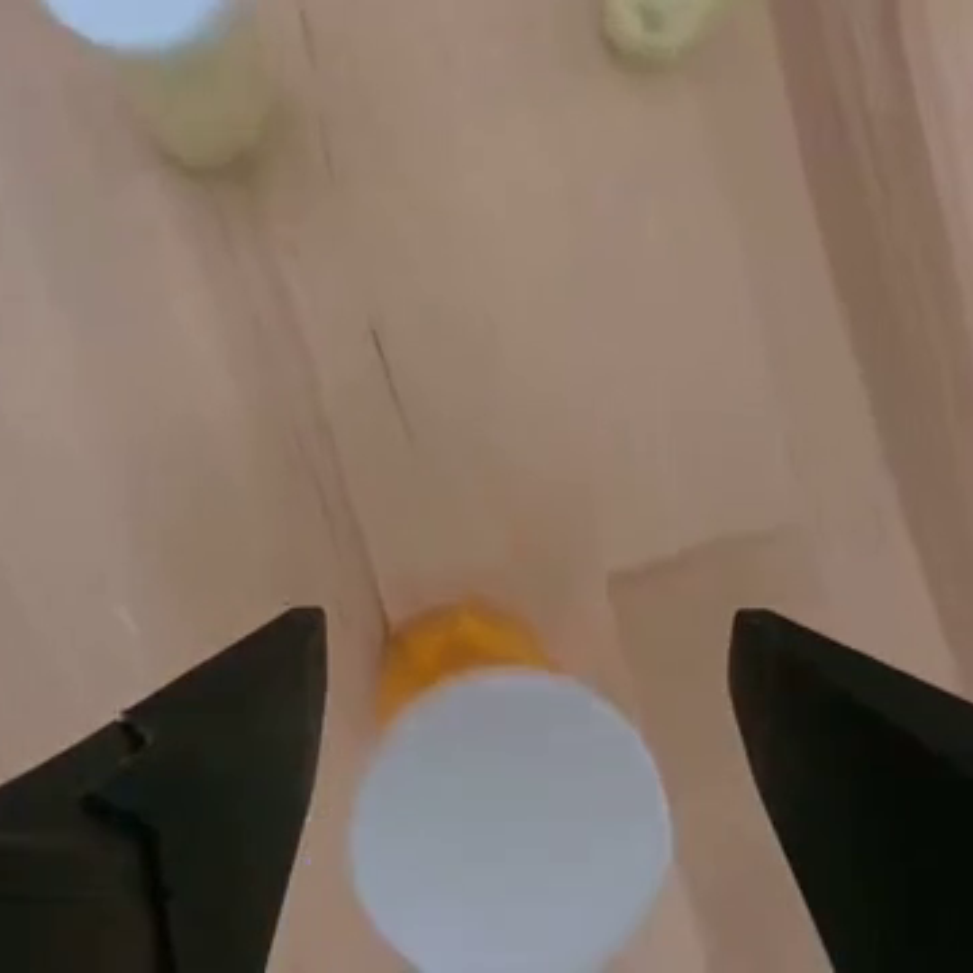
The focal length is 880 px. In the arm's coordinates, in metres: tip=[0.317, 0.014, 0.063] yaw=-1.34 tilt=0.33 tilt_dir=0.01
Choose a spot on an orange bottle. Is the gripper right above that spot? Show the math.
Orange bottle: pixel (490, 771)
Spot straight below the gripper: (487, 566)
Offset right in the picture ≈ -0.006 m
Offset up in the picture ≈ -0.018 m
Picture right, in the arm's axes = (cos(yaw), sin(yaw)) = (cos(-1.34), sin(-1.34)) = (0.229, -0.973)
Picture up, in the arm's axes = (-sin(yaw), cos(yaw)) = (0.973, 0.229)
Move = offset right * picture right + offset up * picture up = -0.006 * (0.229, -0.973) + (-0.018) * (0.973, 0.229) = (-0.019, 0.002) m
Goal = tip + move = (0.317, 0.014) + (-0.019, 0.002) = (0.298, 0.016) m
Length of the move = sqrt((-0.019)^2 + 0.002^2) = 0.019 m
Lined up (within 0.02 m)? 0.019 < 0.02, so yes
